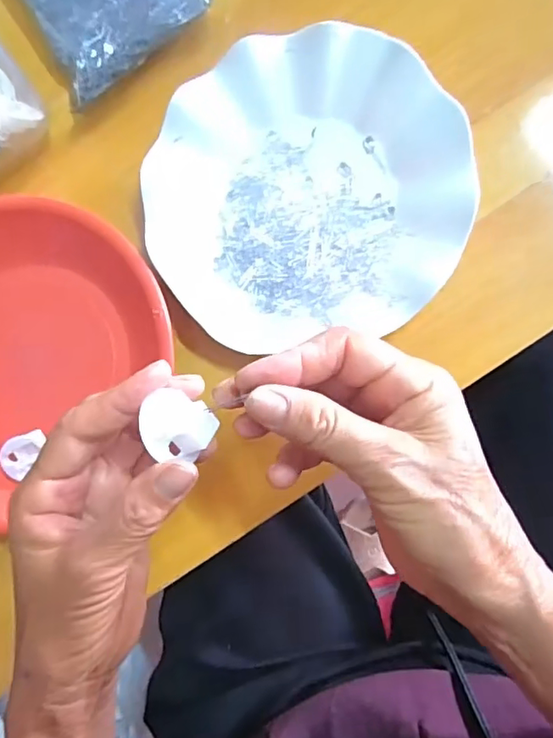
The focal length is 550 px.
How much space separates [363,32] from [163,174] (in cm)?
13.9

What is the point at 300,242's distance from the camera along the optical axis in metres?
0.311

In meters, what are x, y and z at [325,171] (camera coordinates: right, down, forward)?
(0.029, -0.117, 0.328)

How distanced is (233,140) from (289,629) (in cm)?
33.6

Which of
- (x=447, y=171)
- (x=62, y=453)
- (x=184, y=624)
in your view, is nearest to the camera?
(x=62, y=453)

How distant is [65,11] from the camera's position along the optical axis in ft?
1.104

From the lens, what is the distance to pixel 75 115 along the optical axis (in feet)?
1.176

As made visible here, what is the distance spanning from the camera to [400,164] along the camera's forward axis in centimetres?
32.1

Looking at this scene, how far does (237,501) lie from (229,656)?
0.451 feet

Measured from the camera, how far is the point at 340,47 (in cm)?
31.7

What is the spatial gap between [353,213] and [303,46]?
101 millimetres

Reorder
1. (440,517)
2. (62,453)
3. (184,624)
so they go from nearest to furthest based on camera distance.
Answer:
(440,517), (62,453), (184,624)

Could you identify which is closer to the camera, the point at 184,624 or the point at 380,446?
the point at 380,446

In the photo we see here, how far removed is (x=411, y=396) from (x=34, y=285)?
0.834 feet

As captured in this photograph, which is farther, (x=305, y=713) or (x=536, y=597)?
(x=305, y=713)

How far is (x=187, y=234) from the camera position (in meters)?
0.330

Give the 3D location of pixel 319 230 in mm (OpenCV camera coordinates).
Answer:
(24, -79, 313)

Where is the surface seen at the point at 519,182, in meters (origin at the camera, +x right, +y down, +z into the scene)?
(0.139, -0.107, 0.316)

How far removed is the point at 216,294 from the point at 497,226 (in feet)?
0.552

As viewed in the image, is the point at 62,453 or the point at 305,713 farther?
the point at 305,713

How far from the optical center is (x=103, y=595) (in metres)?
0.221

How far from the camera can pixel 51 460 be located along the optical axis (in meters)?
0.223

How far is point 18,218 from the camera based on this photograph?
13.35 inches
